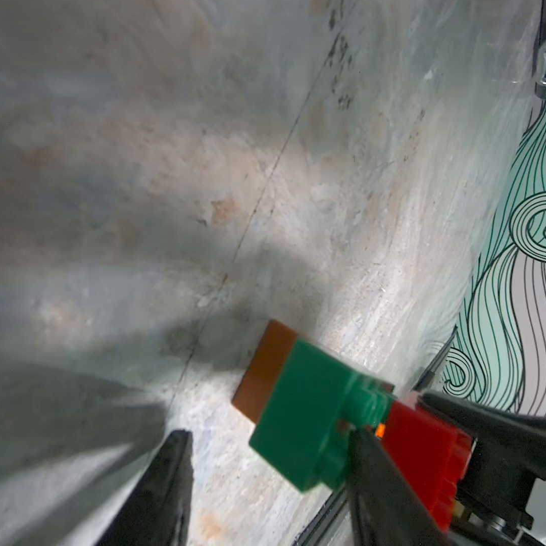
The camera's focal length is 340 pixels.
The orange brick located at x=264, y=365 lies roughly 26 mm from the fingertips.
